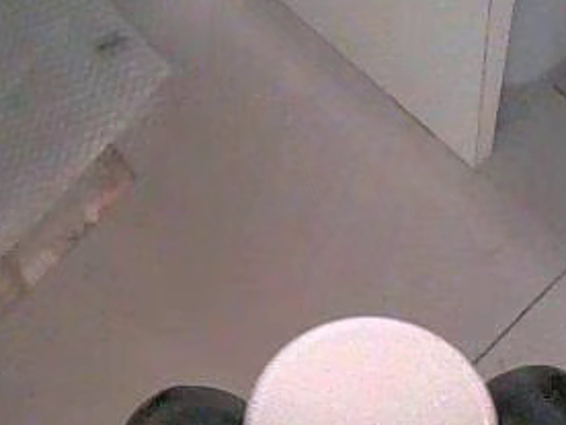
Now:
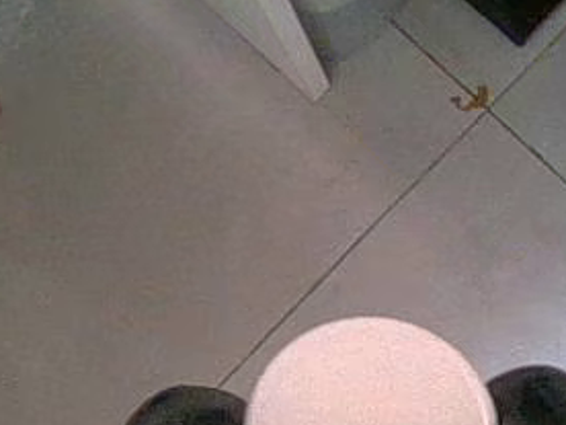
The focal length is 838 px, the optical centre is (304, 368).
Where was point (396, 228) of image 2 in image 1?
[565, 298]
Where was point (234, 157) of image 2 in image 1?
[390, 224]
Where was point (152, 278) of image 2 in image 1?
hidden
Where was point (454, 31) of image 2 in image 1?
out of view
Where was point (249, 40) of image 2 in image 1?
[406, 105]
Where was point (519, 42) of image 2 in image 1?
out of view
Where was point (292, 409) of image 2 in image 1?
moved
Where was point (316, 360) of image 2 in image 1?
moved
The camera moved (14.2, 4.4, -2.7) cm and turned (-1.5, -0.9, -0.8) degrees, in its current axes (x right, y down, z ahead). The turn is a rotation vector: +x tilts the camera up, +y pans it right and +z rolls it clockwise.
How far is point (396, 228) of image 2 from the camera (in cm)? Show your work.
Same point in image 1: (565, 298)
Lens distortion: small
Without the rotation = (565, 298) rotated by (1.5, 0.9, 0.8) degrees = (581, 279)
Disparity in x = 581 - 396 = 185 px
Pixels from centre = 581 - 304 = 277 px
Depth = (focal length * move right - pixels from centre * move ahead) / disparity = (838 * 14.2 - 277 * (-2.7)) / 185 = (11899.6 - (-747.9)) / 185 = 12647.5 / 185 = 68.4 cm
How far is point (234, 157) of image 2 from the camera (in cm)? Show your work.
Same point in image 1: (390, 224)
Lens distortion: small
Without the rotation = (390, 224) rotated by (1.5, 0.9, 0.8) degrees = (406, 202)
Disparity in x = 406 - 234 = 172 px
Pixels from centre = 406 - 304 = 102 px
Depth = (focal length * move right - pixels from centre * move ahead) / disparity = (838 * 14.2 - 102 * (-2.7)) / 172 = (11899.6 - (-275.4)) / 172 = 12175 / 172 = 70.8 cm
